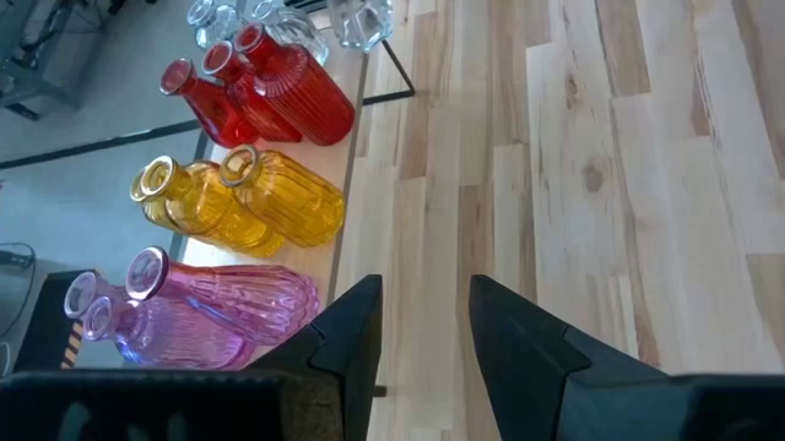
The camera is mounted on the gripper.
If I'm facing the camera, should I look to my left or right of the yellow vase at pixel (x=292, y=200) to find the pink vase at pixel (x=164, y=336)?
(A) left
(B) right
(B) right

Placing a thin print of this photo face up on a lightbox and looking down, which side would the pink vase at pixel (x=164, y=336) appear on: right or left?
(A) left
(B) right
(A) left

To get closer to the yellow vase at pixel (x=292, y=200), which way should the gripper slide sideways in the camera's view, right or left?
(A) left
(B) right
(A) left

